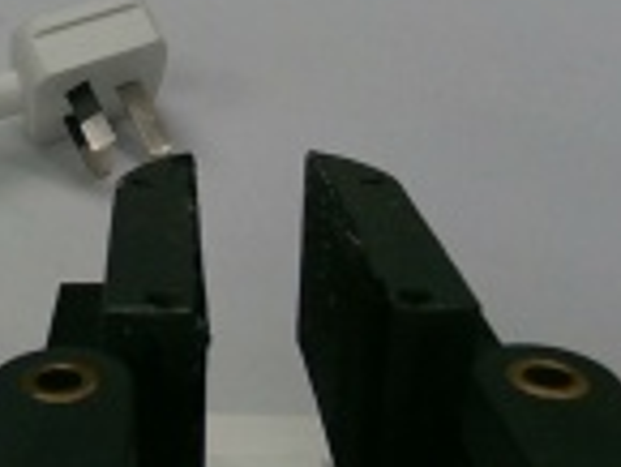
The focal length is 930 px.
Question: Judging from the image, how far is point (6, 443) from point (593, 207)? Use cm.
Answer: 17.9

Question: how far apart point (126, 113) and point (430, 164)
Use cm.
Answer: 7.6

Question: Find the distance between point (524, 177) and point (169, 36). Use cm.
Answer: 11.1

